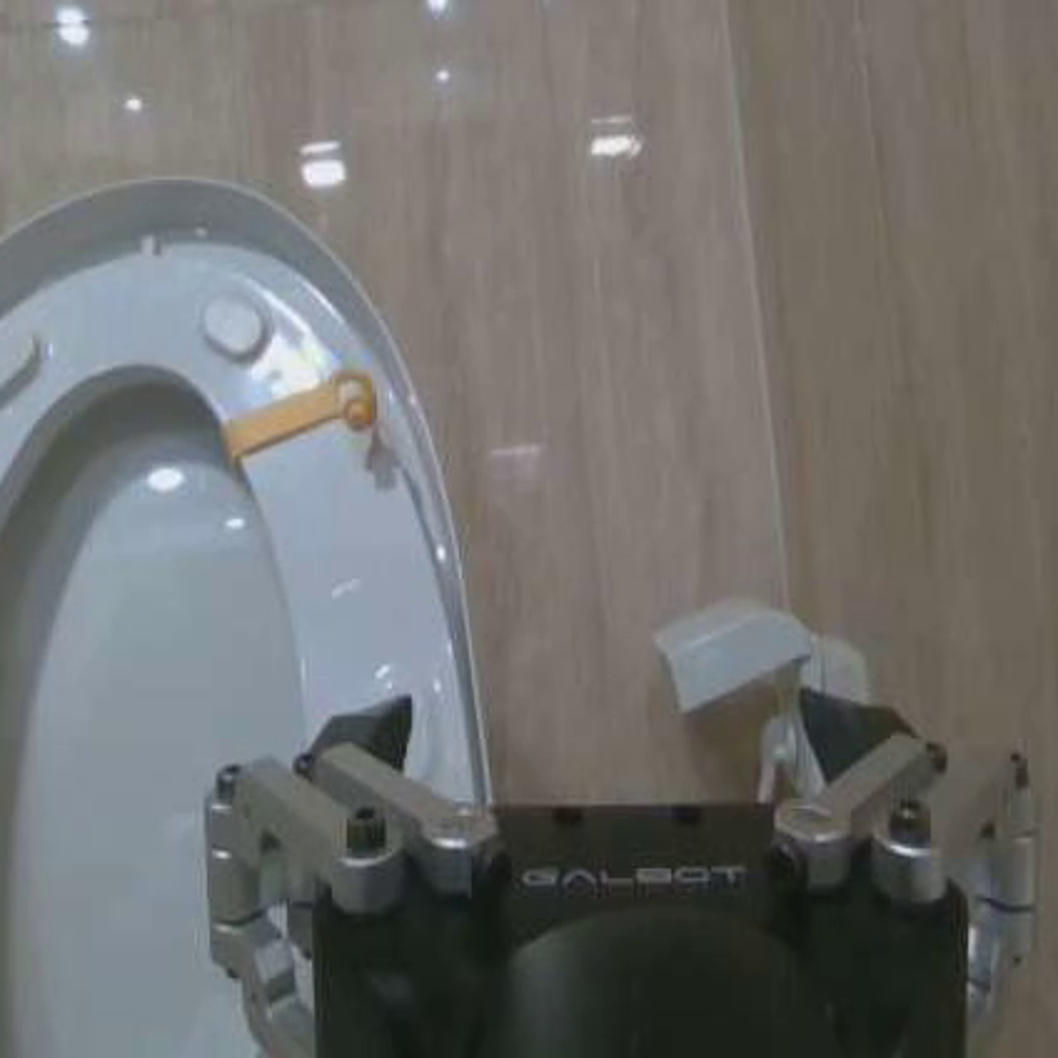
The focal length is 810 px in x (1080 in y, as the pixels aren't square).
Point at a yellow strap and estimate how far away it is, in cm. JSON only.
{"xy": [348, 397], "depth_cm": 45.0}
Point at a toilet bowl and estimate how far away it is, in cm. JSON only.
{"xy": [118, 532], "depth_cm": 47.6}
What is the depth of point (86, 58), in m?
0.739
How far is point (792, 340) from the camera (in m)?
0.768
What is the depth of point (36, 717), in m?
0.454
